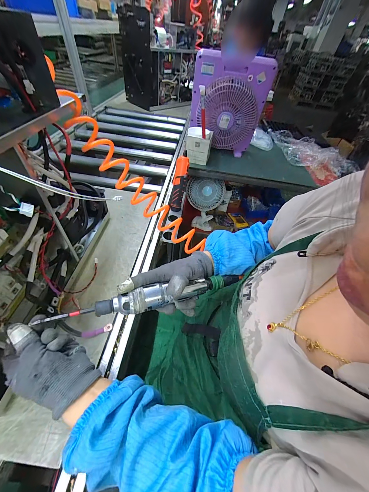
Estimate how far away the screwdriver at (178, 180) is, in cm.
70.3
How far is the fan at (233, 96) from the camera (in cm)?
83.8
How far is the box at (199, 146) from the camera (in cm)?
85.4
